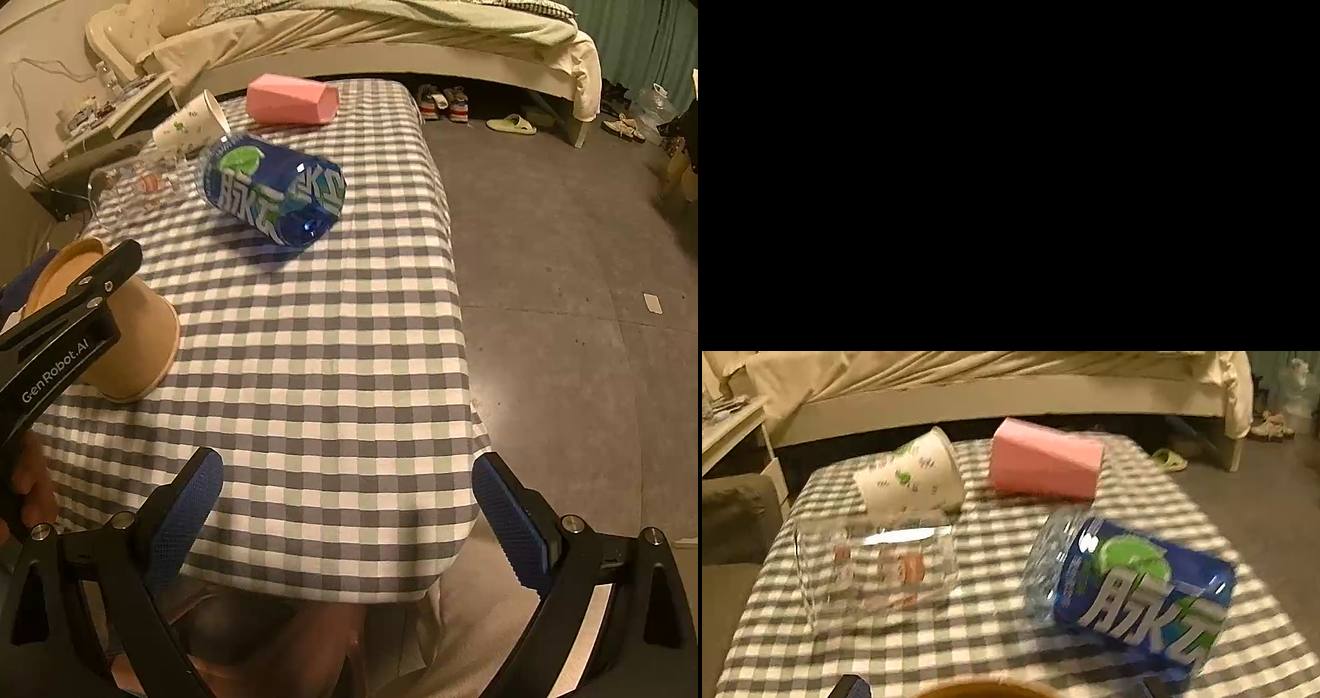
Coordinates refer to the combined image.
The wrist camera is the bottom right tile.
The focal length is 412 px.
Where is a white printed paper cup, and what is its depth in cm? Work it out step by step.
Location: (912, 481)
Opposite edges: (863, 501), (956, 465)
Size in the image = √((956 - 863)² + (501 - 465)²) = 100 px
Physical size ≈ 8.1 cm
Distance = focal length · physical size / size in the image = 412 · 8.1 / 100 = 33.4 cm
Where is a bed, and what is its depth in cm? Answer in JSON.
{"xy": [989, 351], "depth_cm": 121.0}
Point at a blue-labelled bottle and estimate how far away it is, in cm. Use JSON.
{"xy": [1132, 595], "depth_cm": 19.8}
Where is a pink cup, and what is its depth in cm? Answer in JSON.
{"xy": [1046, 468], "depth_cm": 34.9}
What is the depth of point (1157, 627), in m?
0.195
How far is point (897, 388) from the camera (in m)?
1.241
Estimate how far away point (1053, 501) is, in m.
0.372
